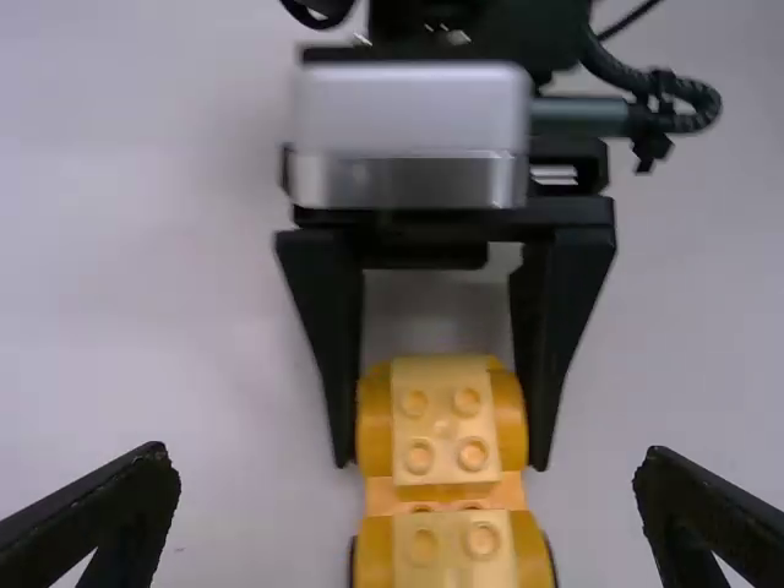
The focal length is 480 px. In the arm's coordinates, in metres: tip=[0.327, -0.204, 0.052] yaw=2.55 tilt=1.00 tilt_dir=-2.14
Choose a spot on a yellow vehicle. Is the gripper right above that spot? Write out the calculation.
Yellow vehicle: pixel (442, 429)
Spot straight below the gripper: (412, 507)
Offset right in the picture ≈ 0.010 m
Offset up in the picture ≈ 0.023 m
Picture right, in the arm's axes = (cos(yaw), sin(yaw)) = (cos(2.55), sin(2.55)) = (-0.830, 0.558)
Picture up, in the arm's axes = (-sin(yaw), cos(yaw)) = (-0.558, -0.830)
Move = offset right × picture right + offset up × picture up = 0.010 × (-0.830, 0.558) + 0.023 × (-0.558, -0.830) = (-0.021, -0.014) m
New position = tip + move = (0.327, -0.204) + (-0.021, -0.014) = (0.306, -0.218) m
Distance to move = √((-0.021)² + (-0.014)²) = 0.025 m
Lined up (within 0.02 m)? 0.025 ≥ 0.02, so no
